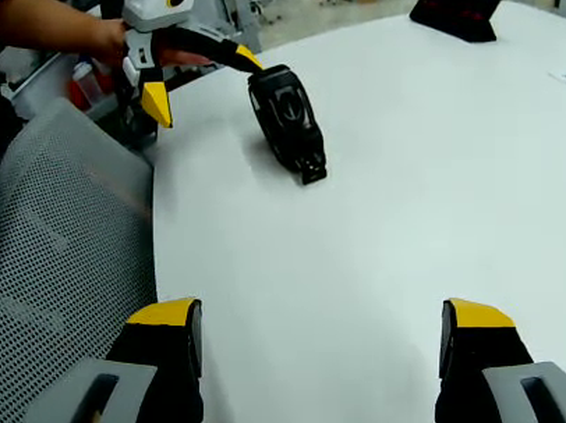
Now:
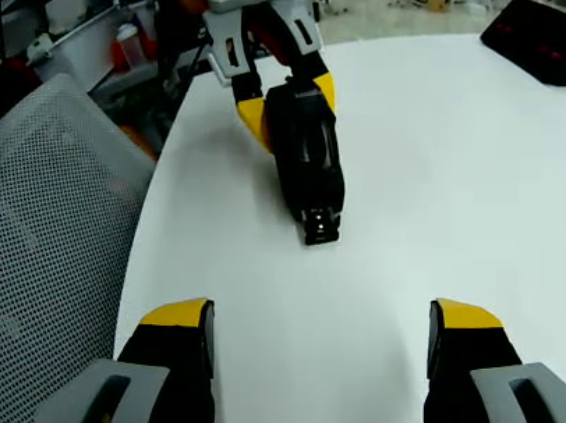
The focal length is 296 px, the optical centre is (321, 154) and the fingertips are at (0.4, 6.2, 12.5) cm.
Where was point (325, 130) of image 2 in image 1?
[301, 94]
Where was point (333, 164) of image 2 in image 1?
[310, 121]
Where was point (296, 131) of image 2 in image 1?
[281, 97]
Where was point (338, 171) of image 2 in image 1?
[314, 126]
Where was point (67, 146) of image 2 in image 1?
[75, 158]
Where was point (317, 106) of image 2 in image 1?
[290, 79]
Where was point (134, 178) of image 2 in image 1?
[137, 182]
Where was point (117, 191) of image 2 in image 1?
[126, 193]
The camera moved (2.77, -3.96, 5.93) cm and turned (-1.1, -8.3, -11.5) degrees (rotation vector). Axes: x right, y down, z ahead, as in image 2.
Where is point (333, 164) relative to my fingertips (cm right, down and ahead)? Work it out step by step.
Match in image 1: (310, 121)
Lens distortion: small
With the camera's turn undone = (310, 121) rotated by (1.1, 8.3, 11.5) degrees = (360, 118)
Shift in y = 118 − 164 = -46 px
Pixels from centre = 118 − 154 = -36 px
Depth = (focal length × move down − pixels from centre × move ahead) / shift = (296 × (-3.96) − (-36) × 5.93) / (-46) = (-1172.16 − (-213.48)) / (-46) = -958.68 / (-46) = 20.8 cm
Right of the camera = (x − centre x) × depth / focal length = (333 − 321) × 20.8 / 296 = 0.8 cm
Down from the camera = (y − centre y) × depth / focal length = (164 − 154) × 20.8 / 296 = 0.7 cm
Offset = (right, down, depth) − fingertips = (0.8, 0.7, 20.8) − (0.4, 6.2, 12.5) = (0.4, -5.5, 8.3) cm
If I closed now, would that point be between the fingertips? no
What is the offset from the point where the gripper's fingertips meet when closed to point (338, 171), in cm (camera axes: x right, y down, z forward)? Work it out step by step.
Match in image 1: (314, 126)
Lens distortion: small
With the camera's turn undone = (314, 126) rotated by (1.1, 8.3, 11.5) degrees = (363, 124)
Shift in y = 124 − 171 = -47 px
Pixels from centre = 124 − 154 = -30 px
Depth = (focal length × move down − pixels from centre × move ahead) / shift = (296 × (-3.96) − (-30) × 5.93) / (-47) = (-1172.16 − (-177.9)) / (-47) = -994.26 / (-47) = 21.2 cm
Right of the camera = (x − centre x) × depth / focal length = (338 − 321) × 21.2 / 296 = 1.2 cm
Down from the camera = (y − centre y) × depth / focal length = (171 − 154) × 21.2 / 296 = 1.2 cm
Offset = (right, down, depth) − fingertips = (1.2, 1.2, 21.2) − (0.4, 6.2, 12.5) = (0.8, -5.0, 8.7) cm
If I closed now, would that point be between the fingertips? no
